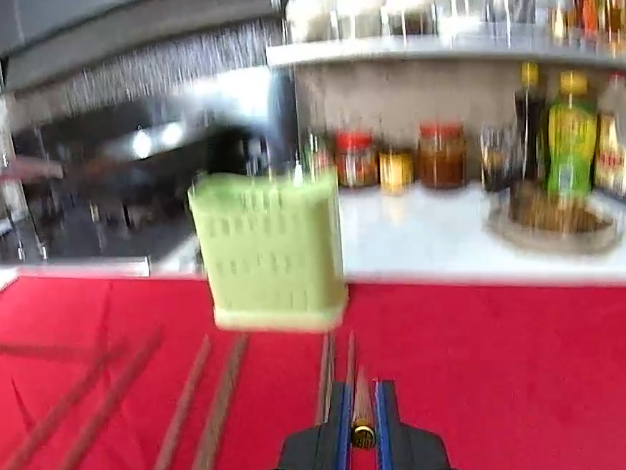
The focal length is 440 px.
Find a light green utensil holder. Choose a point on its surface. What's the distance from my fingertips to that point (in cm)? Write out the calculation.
Where the fingertips would meet: pixel (364, 407), depth: about 12.9 cm
Light green utensil holder: pixel (269, 235), depth: about 40.5 cm
Ahead = object depth - fingertip depth = 40.5 - 12.9 = 27.6 cm
Right of the fingertips: about -8.6 cm
Down from the fingertips: about -8.4 cm
Straight-line distance = sqrt(ahead^2 + right^2 + down^2) = sqrt(27.6^2 + (-8.6)^2 + (-8.4)^2) = 30.1 cm
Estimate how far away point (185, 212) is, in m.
0.796
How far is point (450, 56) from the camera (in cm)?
77.4
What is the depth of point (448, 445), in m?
0.295
